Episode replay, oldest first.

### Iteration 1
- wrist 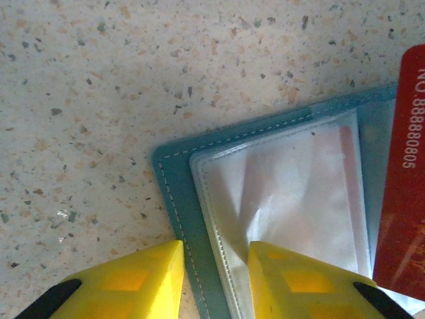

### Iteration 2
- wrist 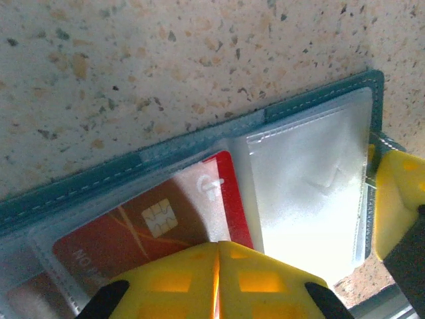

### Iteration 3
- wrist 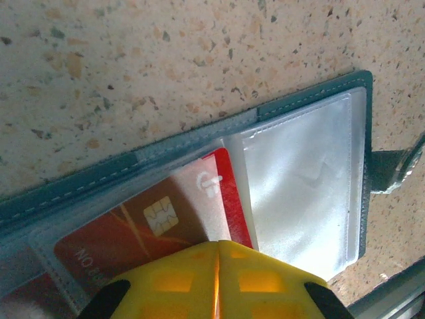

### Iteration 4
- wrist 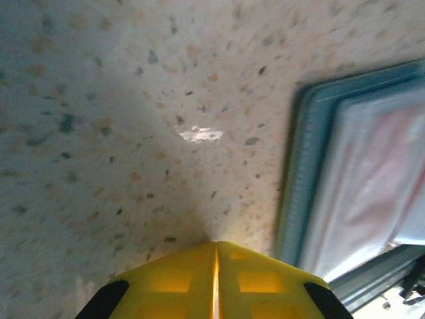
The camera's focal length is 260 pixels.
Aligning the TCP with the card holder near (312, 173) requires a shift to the right.
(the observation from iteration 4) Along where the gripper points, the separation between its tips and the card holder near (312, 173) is 1.4 cm.
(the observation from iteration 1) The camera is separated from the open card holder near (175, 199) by 9.2 cm.
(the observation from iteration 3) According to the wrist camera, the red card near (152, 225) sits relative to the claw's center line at 1.9 cm up.
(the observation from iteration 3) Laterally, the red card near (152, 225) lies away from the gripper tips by 1.9 cm to the left.
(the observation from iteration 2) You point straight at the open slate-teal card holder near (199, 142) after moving 0.5 cm to the left and 4.0 cm up.
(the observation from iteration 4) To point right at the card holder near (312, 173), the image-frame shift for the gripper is up.
